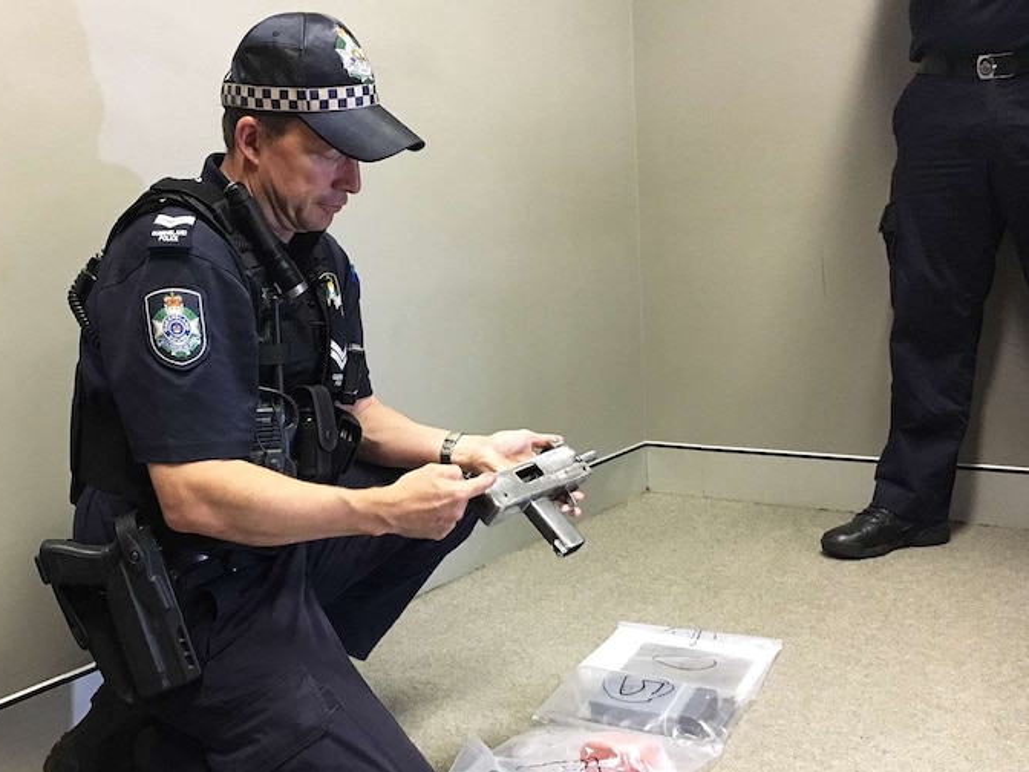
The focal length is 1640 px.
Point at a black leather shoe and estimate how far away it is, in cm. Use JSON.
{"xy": [92, 765], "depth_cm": 216.9}
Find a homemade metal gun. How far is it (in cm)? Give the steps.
Pixel: (539, 495)
Opposite edges: (480, 518), (588, 475)
Size in the image = √((588 - 480)² + (518 - 475)²) = 116 px
Real size ≈ 14.8 cm
Distance from the camera = focal length · real size / size in the image = 1640 · 14.8 / 116 = 209.2 cm
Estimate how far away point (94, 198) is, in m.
2.383
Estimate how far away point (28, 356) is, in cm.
231.9
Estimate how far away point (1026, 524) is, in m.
3.056
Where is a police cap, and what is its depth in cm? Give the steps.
Pixel: (316, 85)
Opposite edges: (244, 37), (418, 149)
Size in the image = √((418 - 244)² + (149 - 37)²) = 207 px
Real size ≈ 25.5 cm
Distance from the camera = focal length · real size / size in the image = 1640 · 25.5 / 207 = 202.0 cm
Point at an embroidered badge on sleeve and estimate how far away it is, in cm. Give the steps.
Pixel: (176, 327)
Opposite edges: (166, 288), (186, 368)
Size in the image = √((186 - 166)² + (368 - 288)²) = 82 px
Real size ≈ 9.6 cm
Distance from the camera = focal length · real size / size in the image = 1640 · 9.6 / 82 = 192.0 cm
